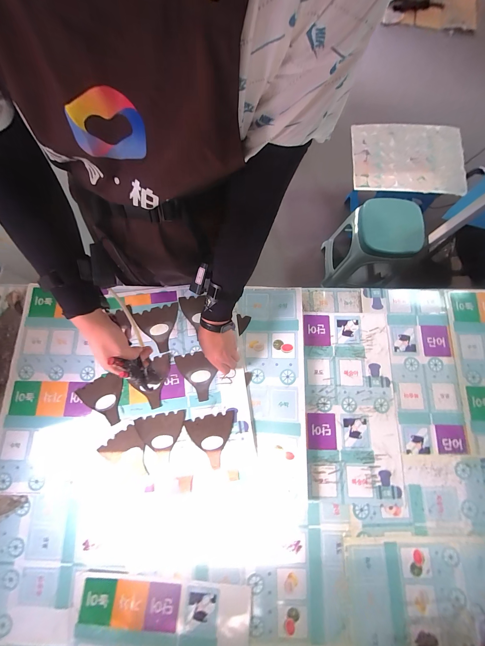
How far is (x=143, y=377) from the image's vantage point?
0.465m

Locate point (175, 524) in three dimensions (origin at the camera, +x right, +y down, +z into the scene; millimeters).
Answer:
(-154, 466, 555)

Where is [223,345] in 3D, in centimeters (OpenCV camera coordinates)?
(-4.3, 5.1, 54.6)

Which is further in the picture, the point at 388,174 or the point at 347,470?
the point at 388,174

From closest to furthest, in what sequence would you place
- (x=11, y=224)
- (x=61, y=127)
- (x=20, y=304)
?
1. (x=61, y=127)
2. (x=11, y=224)
3. (x=20, y=304)

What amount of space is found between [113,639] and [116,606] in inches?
2.24

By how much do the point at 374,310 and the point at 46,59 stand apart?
759mm

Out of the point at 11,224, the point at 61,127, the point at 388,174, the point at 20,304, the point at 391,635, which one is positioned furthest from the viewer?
the point at 388,174

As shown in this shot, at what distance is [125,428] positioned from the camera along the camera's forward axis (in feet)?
1.959

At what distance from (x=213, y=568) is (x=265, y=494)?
0.193m

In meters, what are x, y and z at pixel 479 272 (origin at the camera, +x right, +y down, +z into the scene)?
(1.398, -0.299, 1.420)

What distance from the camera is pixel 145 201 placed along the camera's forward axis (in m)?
0.309

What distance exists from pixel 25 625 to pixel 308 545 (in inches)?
24.63

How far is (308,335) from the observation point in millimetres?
666

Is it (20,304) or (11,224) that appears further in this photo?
(20,304)

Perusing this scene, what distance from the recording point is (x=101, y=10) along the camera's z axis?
0.162 metres

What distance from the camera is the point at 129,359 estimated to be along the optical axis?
17.59 inches

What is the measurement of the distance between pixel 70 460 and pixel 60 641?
34.1 cm

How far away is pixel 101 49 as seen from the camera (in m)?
0.177

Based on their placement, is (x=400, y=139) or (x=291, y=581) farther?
(x=400, y=139)

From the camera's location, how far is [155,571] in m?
0.535

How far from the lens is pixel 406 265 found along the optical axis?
1549 millimetres

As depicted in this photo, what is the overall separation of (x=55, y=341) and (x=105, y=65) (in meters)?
0.655
